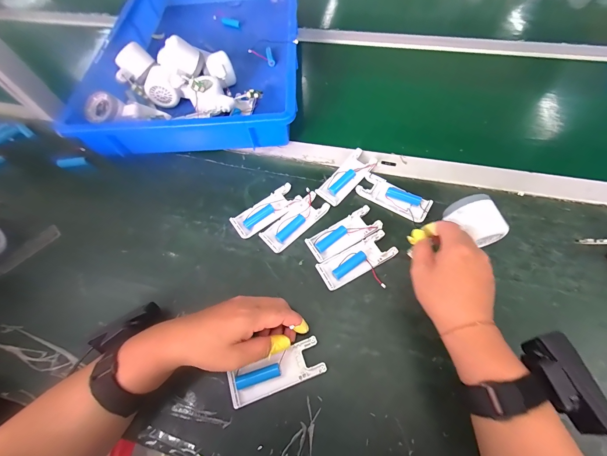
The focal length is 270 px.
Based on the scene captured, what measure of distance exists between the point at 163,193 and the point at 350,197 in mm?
294

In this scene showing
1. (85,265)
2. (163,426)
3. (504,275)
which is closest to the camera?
(163,426)

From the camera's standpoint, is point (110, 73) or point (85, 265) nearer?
point (85, 265)

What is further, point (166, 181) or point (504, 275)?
point (166, 181)

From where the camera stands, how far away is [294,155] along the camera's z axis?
1.488 feet

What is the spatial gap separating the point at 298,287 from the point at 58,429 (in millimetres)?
262

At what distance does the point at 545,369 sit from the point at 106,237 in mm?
540

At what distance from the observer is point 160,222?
1.347 ft

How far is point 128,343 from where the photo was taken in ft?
0.912

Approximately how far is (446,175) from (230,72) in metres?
0.417

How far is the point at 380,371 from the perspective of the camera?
306 millimetres

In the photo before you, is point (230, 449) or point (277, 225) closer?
point (230, 449)

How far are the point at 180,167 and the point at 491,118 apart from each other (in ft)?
2.725

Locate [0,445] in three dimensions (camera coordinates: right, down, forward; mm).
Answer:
(-270, 194, 241)

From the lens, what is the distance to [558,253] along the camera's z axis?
13.93 inches

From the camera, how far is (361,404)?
29.3 cm

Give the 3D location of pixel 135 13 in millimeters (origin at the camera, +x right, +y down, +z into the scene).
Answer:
(-355, -453, 573)

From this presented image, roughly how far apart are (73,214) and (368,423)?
1.687ft

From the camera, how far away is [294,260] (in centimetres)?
37.5

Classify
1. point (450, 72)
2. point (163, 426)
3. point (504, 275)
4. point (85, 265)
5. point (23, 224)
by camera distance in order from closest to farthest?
point (163, 426) < point (504, 275) < point (85, 265) < point (23, 224) < point (450, 72)

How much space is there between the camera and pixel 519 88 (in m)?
0.706

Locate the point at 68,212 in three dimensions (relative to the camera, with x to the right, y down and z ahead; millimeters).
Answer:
(-378, -25, 435)

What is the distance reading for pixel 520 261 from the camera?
1.160 ft
